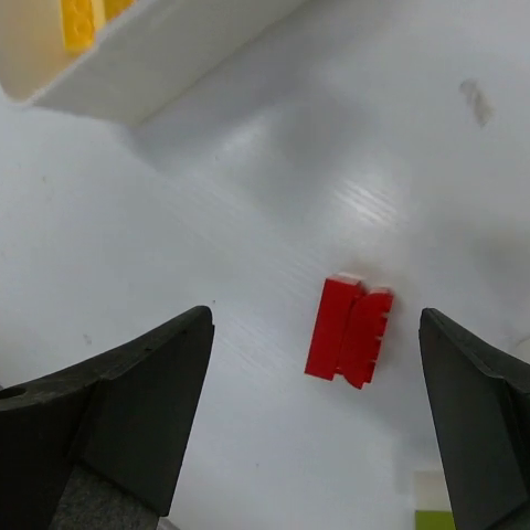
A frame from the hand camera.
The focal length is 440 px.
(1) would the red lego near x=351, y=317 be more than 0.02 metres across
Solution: Yes.
